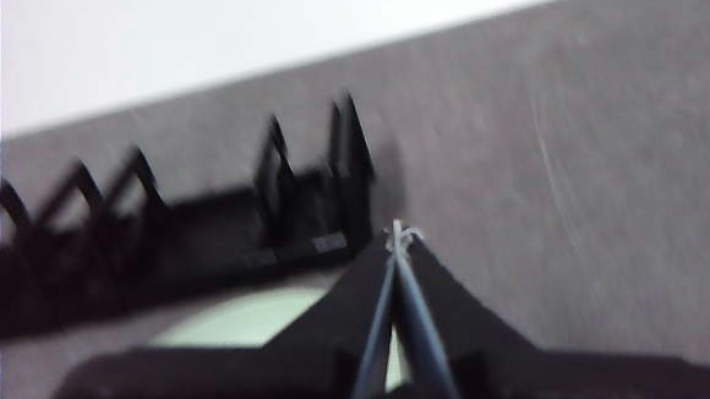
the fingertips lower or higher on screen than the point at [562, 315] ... higher
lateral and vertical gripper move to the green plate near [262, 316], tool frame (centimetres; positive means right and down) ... (-9, 17)
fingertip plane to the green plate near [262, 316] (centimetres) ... 18
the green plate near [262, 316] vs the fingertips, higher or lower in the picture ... lower
